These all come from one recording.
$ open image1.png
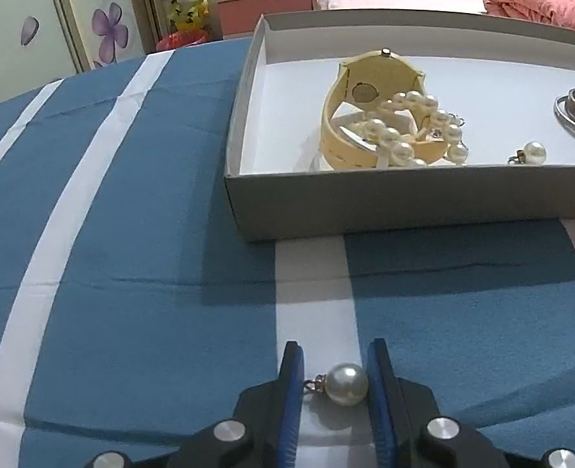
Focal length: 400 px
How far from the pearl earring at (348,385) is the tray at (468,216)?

The distance is about 0.087 metres.

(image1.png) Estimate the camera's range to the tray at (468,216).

It's 0.151 metres away.

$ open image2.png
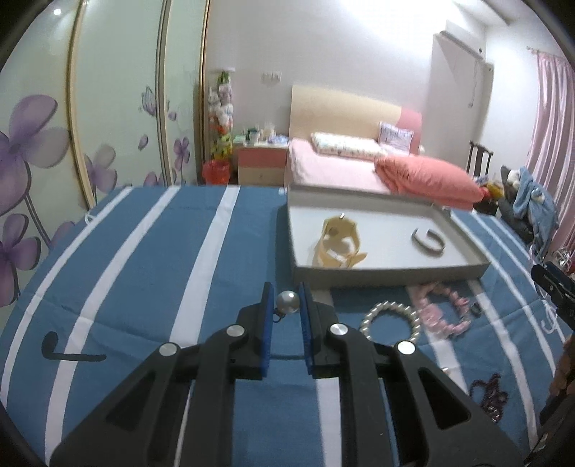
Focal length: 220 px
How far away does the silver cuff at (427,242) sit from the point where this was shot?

Roughly 0.330 metres from the viewpoint.

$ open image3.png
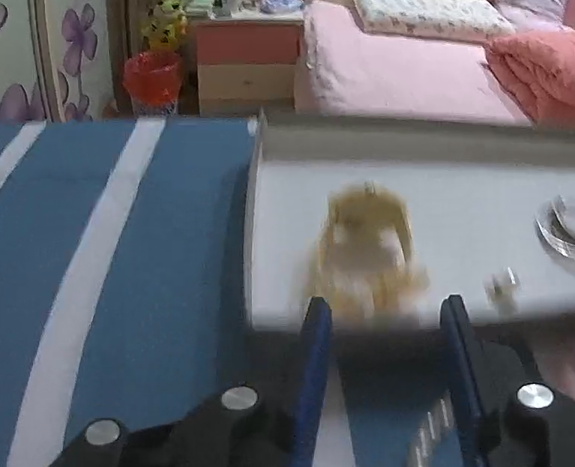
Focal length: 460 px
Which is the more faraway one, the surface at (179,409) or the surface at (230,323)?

The surface at (230,323).

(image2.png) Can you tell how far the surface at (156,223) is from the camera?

Approximately 0.312 metres.

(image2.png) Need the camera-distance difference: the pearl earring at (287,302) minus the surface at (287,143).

I'd say -1.795 metres.

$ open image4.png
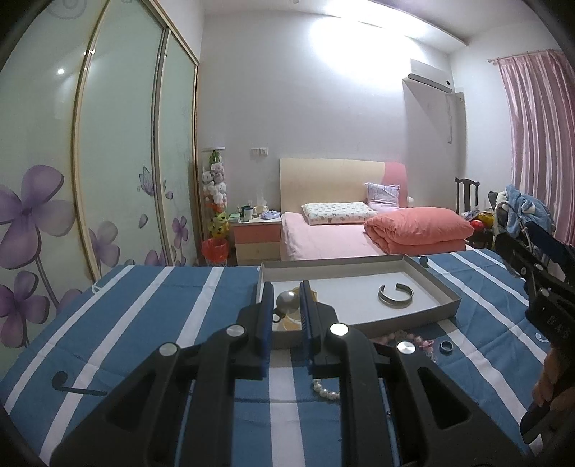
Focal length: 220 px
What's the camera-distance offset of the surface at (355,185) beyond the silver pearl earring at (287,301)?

That's about 2.126 metres.

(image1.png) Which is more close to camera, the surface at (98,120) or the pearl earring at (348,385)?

I'd say the pearl earring at (348,385).

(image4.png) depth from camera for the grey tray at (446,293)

0.306 metres, roughly.

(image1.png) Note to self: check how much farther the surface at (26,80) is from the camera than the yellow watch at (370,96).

It's 0.753 metres deeper.

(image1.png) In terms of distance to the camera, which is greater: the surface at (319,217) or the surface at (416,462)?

the surface at (319,217)

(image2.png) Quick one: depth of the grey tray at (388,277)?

I'd estimate 0.229 metres.

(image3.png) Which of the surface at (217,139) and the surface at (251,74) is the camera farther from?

The surface at (251,74) is deeper.

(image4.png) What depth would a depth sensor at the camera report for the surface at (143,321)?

Around 0.289 metres.

